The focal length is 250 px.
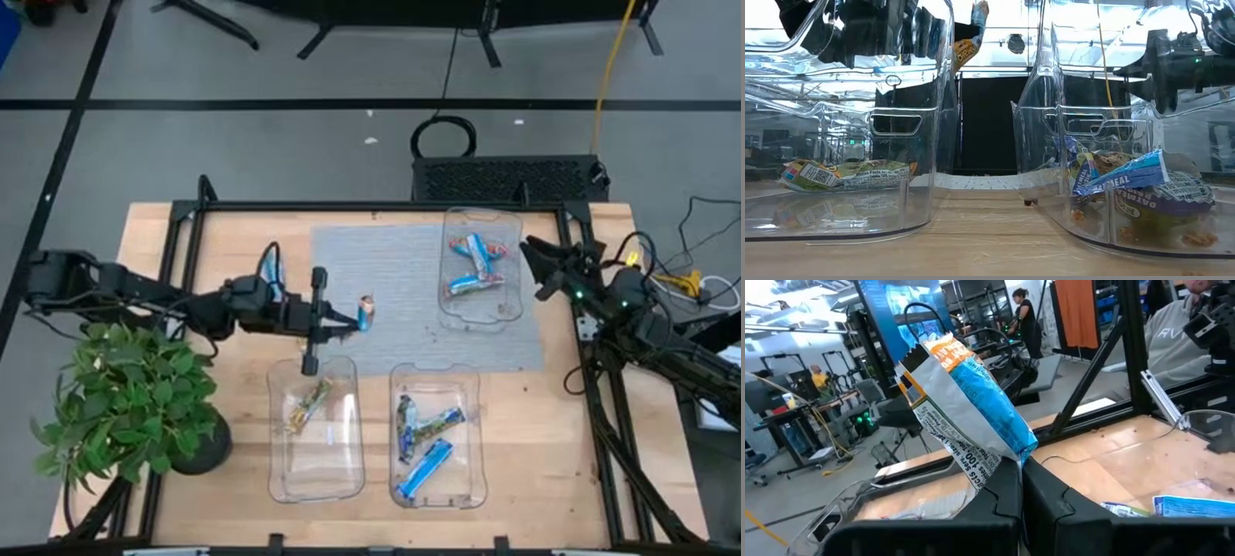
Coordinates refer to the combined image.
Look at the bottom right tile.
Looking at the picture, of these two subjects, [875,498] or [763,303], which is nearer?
[875,498]

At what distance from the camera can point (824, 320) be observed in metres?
5.005

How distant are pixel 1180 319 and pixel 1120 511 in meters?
1.285

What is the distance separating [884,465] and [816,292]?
15.977ft

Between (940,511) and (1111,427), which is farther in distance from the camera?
(1111,427)

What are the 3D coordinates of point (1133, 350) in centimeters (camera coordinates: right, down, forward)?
(32.0, -15.9, 55.6)

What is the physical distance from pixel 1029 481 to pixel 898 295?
117.3cm

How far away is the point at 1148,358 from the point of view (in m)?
1.247

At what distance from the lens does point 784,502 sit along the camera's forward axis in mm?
3151

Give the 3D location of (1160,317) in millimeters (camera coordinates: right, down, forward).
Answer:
(894, -542, 1298)

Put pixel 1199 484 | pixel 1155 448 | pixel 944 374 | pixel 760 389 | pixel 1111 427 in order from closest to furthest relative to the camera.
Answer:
pixel 944 374 < pixel 1199 484 < pixel 1155 448 < pixel 1111 427 < pixel 760 389

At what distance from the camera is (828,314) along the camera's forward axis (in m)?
5.015

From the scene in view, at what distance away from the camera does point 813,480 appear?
3.559 m

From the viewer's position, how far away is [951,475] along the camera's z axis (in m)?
0.604

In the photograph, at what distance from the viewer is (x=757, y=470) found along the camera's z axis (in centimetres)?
436.7

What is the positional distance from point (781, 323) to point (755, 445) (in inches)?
90.85

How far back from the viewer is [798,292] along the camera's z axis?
4.741m
